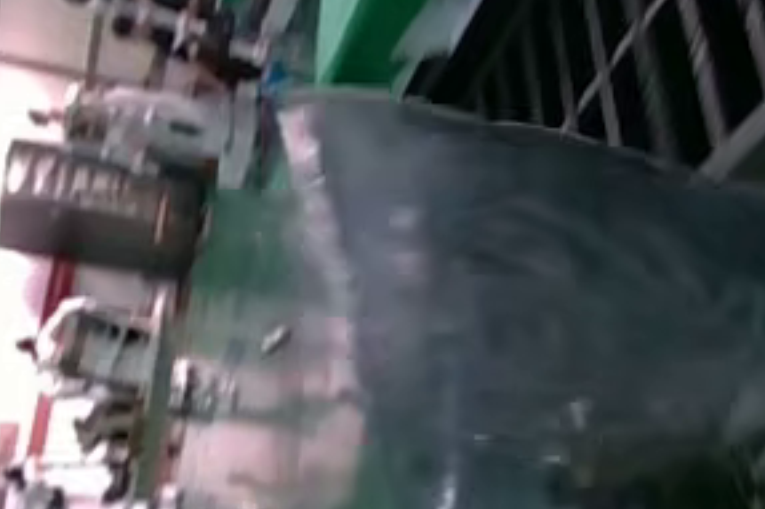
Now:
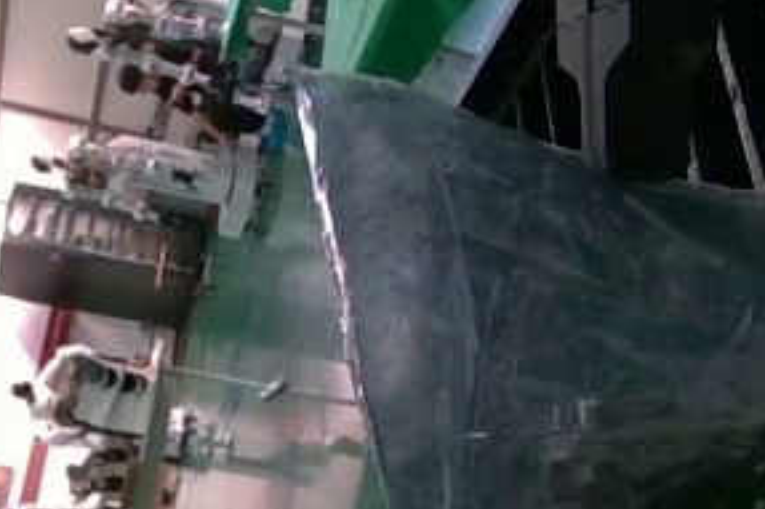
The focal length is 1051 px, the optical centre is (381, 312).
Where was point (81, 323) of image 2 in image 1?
[83, 276]
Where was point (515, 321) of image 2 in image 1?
moved
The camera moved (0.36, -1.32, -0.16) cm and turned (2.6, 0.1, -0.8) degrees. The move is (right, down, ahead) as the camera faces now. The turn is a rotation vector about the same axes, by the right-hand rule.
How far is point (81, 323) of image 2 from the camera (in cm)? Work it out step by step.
In image 1: (83, 276)
Lens distortion: small
Corrected for the turn = (83, 276) rotated by (-2.6, -0.1, 0.8) degrees = (81, 320)
Shift in y = 320 − 323 = -3 px, too small to triangulate
Depth ≈ 865.6 cm
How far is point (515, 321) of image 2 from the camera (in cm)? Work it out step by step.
In image 1: it moved, so can't triangulate
Depth ≈ 20.7 cm
